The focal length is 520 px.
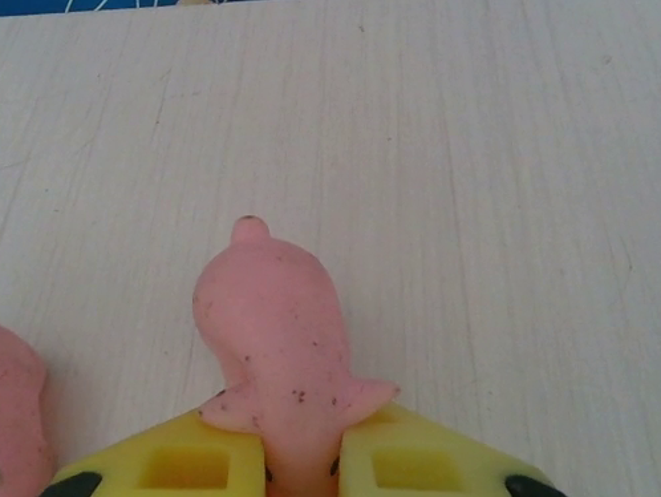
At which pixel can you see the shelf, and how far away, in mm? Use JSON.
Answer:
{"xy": [513, 178], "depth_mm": 124}

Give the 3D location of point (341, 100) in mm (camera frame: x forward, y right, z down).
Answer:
(138, 3, -39)

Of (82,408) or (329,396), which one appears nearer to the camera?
(329,396)

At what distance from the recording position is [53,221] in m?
0.126

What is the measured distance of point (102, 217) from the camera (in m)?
0.126

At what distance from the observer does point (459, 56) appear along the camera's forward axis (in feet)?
0.468

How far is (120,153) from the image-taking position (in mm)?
135

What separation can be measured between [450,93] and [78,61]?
0.110m

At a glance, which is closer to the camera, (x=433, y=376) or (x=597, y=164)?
(x=433, y=376)

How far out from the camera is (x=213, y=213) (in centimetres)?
12.4

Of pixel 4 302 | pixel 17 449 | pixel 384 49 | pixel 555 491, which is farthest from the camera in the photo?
pixel 384 49

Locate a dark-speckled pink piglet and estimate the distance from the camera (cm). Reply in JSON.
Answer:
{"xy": [270, 324], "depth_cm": 7.8}

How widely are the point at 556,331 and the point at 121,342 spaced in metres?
0.090

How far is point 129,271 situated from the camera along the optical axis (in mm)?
118

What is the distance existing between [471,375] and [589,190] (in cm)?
5.2

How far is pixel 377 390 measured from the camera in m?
0.080

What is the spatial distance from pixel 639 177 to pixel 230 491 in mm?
111

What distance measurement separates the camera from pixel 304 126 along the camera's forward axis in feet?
0.442

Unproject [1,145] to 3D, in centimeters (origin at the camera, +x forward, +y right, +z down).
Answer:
(13.8, -9.2, -2.9)
